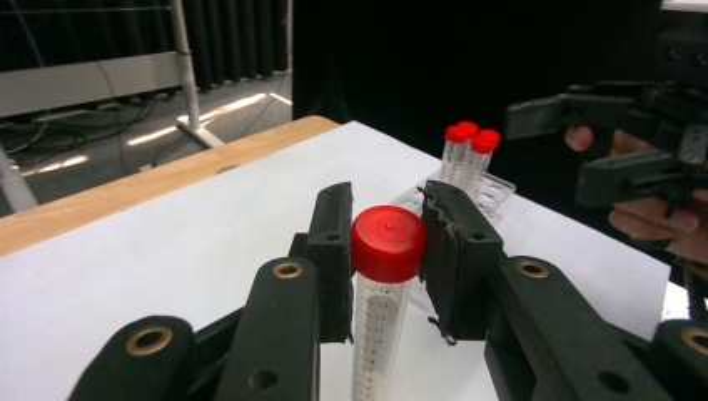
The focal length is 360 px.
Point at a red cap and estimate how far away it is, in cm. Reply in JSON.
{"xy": [389, 238], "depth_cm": 8.3}
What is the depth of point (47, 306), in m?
0.301
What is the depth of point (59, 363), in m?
0.265
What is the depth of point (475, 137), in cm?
36.4
